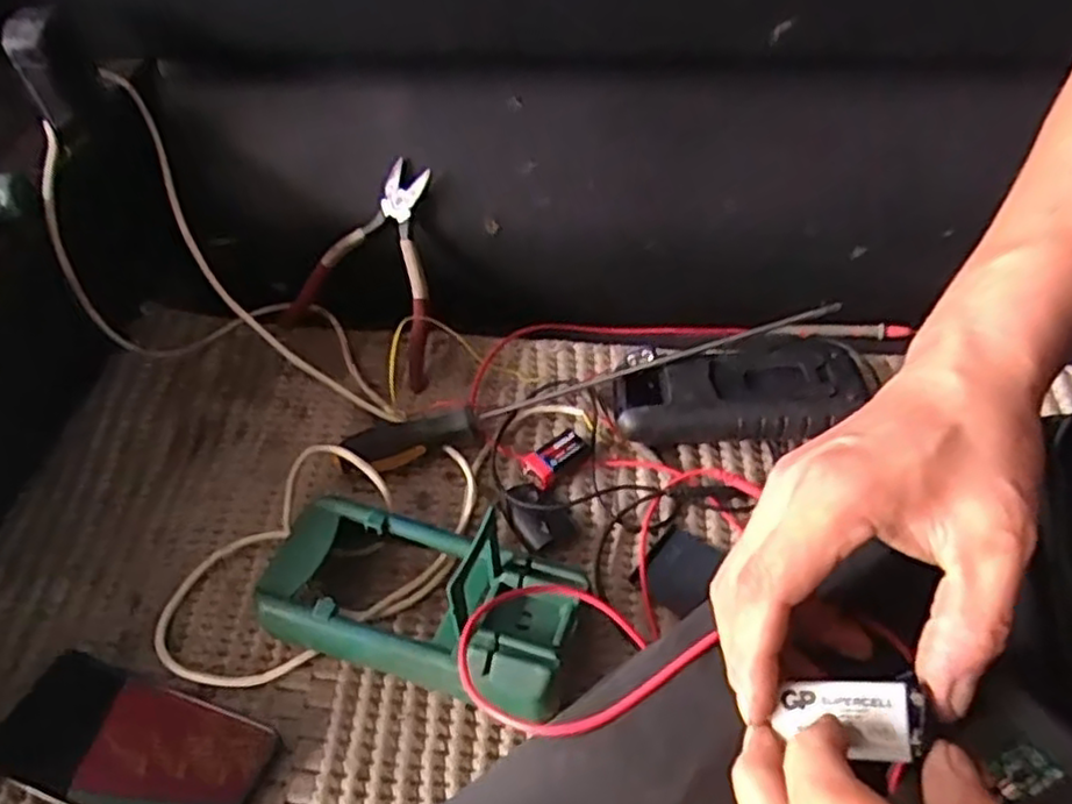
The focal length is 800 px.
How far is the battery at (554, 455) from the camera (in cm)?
59.8
